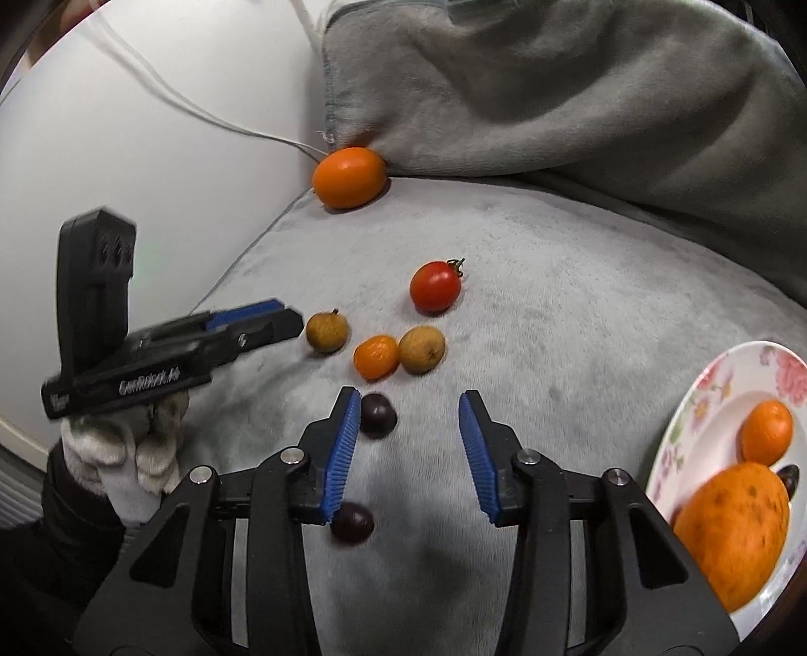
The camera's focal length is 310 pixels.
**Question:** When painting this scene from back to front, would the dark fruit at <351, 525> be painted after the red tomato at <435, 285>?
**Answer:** Yes.

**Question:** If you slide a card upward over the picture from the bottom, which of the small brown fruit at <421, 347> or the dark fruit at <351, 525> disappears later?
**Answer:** The small brown fruit.

